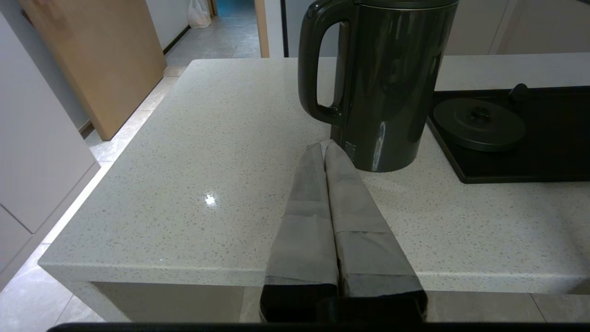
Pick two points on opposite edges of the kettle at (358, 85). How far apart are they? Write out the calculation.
Physical size: about 16.9 cm
Edge pixels: (298, 85), (434, 85)
Apparent size = 434 - 298 = 136 px
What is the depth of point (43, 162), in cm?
130.1
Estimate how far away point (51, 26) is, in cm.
139.7
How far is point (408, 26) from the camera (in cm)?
30.6
